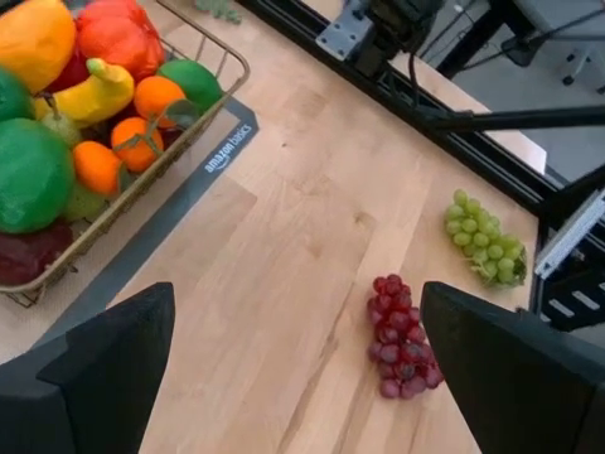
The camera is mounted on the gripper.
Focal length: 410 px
The gripper lines up with the orange fruit at x=98, y=164 by moving to the left.
To sit at the horizontal centre of the frame, the green round fruit at x=14, y=174 should move right.
